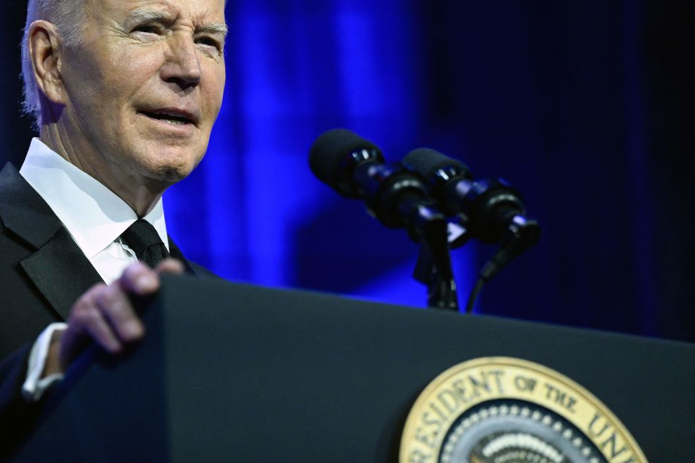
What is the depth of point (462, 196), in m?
4.602
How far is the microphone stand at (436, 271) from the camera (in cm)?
458.5
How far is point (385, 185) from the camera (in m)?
4.598
